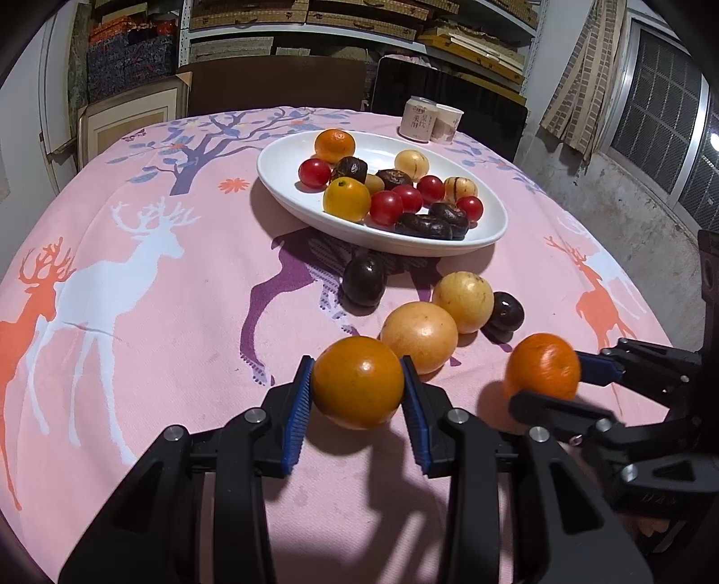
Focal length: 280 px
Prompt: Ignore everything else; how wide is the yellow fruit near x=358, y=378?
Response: Approx. 3.5cm

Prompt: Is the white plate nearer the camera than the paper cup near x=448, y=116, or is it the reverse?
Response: The white plate

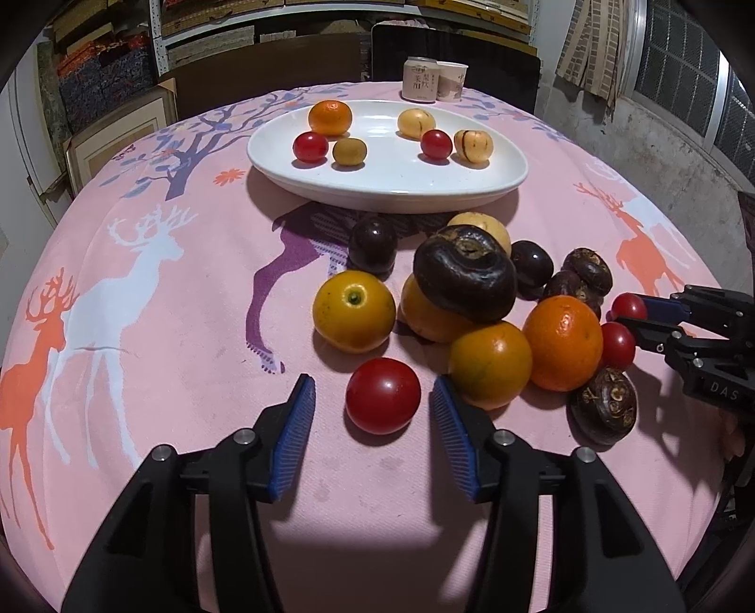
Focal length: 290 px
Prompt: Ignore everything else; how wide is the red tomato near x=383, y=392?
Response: Approx. 2.8cm

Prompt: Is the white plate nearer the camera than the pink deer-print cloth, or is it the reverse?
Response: The pink deer-print cloth

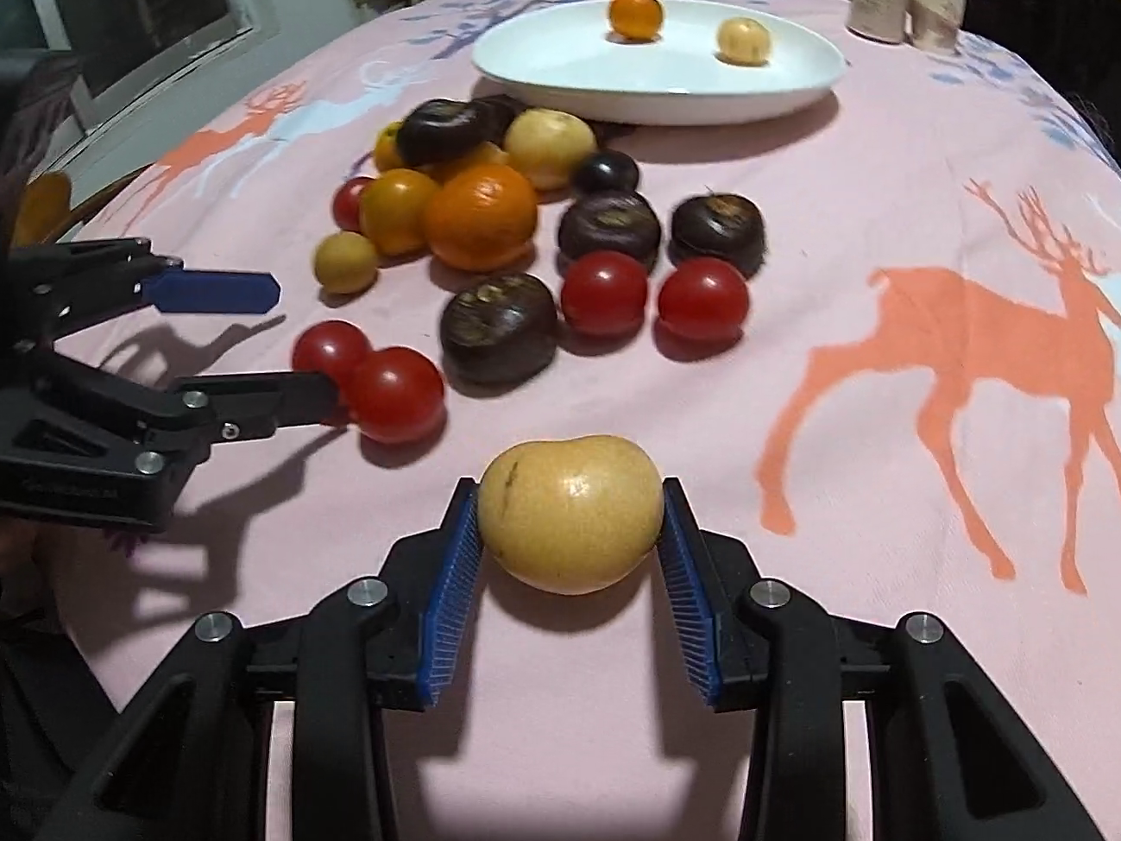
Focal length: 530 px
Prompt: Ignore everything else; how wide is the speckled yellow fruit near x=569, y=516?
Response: Approx. 3.7cm

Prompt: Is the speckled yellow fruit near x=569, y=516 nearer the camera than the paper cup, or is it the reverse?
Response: The speckled yellow fruit

